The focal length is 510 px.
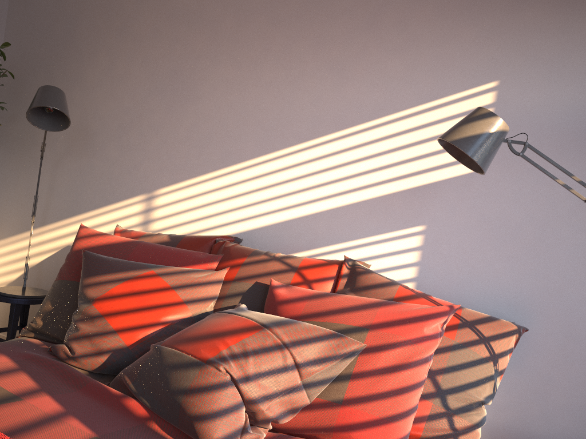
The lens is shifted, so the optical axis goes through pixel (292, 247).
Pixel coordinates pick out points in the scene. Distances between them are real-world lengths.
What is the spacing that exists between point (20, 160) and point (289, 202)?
206cm

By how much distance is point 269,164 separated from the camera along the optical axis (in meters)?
2.59

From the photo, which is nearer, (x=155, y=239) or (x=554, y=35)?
(x=554, y=35)

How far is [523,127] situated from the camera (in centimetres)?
208

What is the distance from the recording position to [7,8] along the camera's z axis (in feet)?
11.5

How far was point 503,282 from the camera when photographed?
2093 millimetres

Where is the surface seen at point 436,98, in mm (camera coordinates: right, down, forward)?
(633, -658, 2230)

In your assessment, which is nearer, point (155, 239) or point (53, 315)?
point (53, 315)

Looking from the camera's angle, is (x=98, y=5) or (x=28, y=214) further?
(x=28, y=214)

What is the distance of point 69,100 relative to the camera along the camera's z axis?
10.6 feet

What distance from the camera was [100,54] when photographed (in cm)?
312

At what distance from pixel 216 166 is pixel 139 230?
63 centimetres

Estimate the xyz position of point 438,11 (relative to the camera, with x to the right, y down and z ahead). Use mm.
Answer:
(641, -1042, 2238)

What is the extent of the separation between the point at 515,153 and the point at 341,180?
0.92 m

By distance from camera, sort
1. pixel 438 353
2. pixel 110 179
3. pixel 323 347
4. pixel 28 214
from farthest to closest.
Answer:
pixel 28 214
pixel 110 179
pixel 438 353
pixel 323 347

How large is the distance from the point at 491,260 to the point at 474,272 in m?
0.08

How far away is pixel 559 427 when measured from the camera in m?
1.99

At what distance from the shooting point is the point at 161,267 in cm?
212

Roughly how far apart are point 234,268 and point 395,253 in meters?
0.72

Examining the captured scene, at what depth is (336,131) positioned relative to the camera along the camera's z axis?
2432 mm

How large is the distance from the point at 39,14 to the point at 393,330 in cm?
321

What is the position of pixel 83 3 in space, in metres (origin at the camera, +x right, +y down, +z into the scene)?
(-1.32, -1.54, 3.20)

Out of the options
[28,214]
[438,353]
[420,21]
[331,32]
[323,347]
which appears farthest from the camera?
[28,214]
